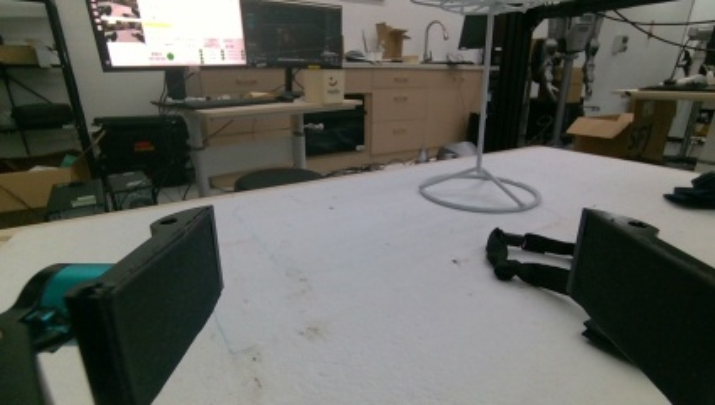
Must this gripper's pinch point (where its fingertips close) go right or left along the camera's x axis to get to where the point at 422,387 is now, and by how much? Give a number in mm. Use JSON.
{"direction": "right", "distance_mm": 20}

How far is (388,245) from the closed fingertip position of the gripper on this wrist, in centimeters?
19.4

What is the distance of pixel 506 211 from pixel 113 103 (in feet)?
9.738

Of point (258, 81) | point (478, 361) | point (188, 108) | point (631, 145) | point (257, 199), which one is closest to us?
point (478, 361)

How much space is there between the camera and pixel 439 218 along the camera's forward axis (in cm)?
36.1

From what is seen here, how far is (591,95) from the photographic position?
382.8 centimetres

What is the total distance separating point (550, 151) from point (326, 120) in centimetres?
231.7

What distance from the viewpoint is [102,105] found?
253.2 centimetres

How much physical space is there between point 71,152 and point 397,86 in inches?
89.70

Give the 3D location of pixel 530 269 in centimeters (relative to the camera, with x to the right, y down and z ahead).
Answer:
(11.5, 4.4, 24.3)

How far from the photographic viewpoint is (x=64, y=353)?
0.615 feet

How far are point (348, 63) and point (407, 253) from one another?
2.684 metres

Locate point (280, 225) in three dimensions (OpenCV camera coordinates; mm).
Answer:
(-73, 21, 346)

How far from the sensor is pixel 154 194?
5.025ft

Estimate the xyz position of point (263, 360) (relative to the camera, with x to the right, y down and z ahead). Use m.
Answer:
(-0.047, 0.079, 0.183)

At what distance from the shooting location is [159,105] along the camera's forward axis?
5.127 ft

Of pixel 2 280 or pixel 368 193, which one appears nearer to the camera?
pixel 2 280

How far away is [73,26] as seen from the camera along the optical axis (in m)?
2.338

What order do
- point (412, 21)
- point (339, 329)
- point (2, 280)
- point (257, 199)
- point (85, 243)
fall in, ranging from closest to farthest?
1. point (339, 329)
2. point (2, 280)
3. point (85, 243)
4. point (257, 199)
5. point (412, 21)

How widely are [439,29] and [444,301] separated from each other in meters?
3.563

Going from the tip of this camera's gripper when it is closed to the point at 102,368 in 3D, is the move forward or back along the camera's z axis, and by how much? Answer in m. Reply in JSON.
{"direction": "back", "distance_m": 0.059}

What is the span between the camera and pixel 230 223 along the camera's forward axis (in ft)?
1.144

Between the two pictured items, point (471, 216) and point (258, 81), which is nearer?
point (471, 216)

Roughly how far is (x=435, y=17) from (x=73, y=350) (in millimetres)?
3644

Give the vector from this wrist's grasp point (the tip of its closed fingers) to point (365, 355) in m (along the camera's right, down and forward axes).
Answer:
(-0.006, 0.070, 0.073)

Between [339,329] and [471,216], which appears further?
[471,216]

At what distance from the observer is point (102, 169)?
7.716ft
